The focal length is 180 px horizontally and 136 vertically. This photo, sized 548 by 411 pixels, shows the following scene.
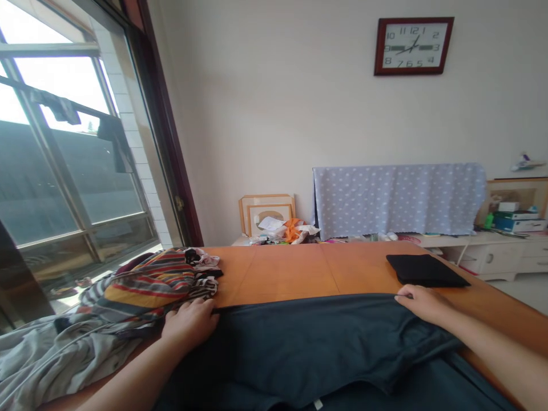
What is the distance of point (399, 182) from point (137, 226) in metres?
2.435

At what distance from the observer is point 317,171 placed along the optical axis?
4.168 ft

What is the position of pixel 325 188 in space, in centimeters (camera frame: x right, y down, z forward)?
(38.6, -16.4, 131.8)

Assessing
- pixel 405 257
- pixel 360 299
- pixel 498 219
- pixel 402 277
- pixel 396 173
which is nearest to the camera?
pixel 360 299

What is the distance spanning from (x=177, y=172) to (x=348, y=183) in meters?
1.223

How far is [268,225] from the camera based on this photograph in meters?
1.577

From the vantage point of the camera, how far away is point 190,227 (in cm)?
154.0

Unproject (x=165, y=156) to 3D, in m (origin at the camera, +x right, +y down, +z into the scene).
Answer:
(-0.702, -0.428, 1.317)

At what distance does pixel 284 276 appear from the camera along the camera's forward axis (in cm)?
60.2

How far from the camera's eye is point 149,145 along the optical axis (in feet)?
4.219

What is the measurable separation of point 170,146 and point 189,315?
1.327 metres

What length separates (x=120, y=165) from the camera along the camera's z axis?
2343 millimetres

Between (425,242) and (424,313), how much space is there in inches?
52.74

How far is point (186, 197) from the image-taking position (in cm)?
145.8

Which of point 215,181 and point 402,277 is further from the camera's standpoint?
point 215,181

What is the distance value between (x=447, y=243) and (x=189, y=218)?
2.091m

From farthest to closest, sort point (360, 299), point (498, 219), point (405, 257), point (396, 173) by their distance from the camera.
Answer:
1. point (498, 219)
2. point (396, 173)
3. point (405, 257)
4. point (360, 299)

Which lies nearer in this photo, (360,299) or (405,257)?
(360,299)

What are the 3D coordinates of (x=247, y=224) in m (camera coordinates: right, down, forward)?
(-0.229, 0.234, 1.710)

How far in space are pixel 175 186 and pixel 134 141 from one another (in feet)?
1.506

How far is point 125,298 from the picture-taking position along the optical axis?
1.484 feet

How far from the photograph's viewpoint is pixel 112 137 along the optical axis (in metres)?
2.202
